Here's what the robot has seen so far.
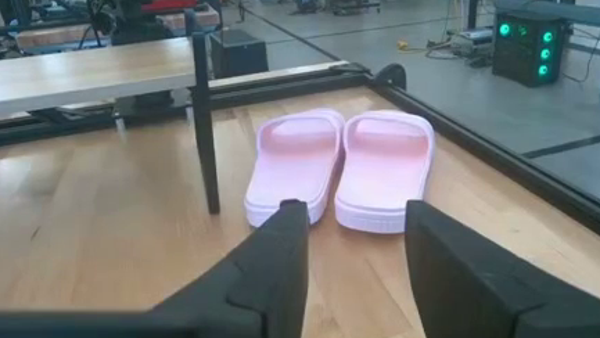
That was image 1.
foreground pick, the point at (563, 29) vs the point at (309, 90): The point at (309, 90).
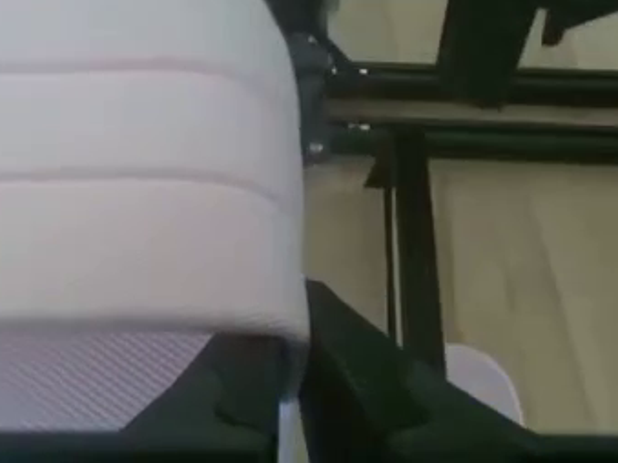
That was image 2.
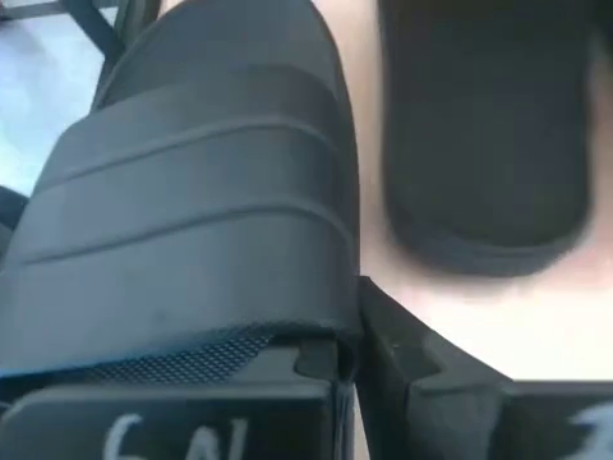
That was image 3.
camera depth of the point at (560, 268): 17.2 cm.
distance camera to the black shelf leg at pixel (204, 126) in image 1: 42.7 cm.
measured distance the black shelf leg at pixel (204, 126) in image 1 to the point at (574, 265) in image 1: 33.6 cm.
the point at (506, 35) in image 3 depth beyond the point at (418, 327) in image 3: 12.7 cm.
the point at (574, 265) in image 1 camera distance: 34.7 cm.
